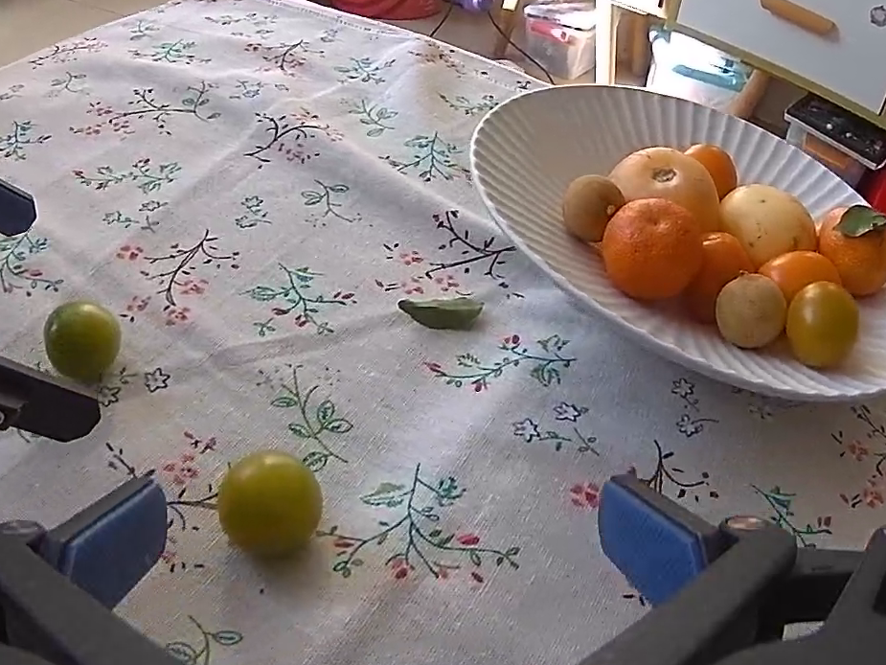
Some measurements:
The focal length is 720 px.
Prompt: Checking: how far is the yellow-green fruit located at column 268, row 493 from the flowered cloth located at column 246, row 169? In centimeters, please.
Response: 19.7cm

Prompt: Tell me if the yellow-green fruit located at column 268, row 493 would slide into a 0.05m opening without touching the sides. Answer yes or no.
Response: yes

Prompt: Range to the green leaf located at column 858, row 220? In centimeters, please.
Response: 24.1cm

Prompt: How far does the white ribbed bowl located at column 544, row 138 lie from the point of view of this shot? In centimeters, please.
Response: 30.8cm

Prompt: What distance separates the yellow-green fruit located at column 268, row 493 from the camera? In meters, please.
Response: 0.182m

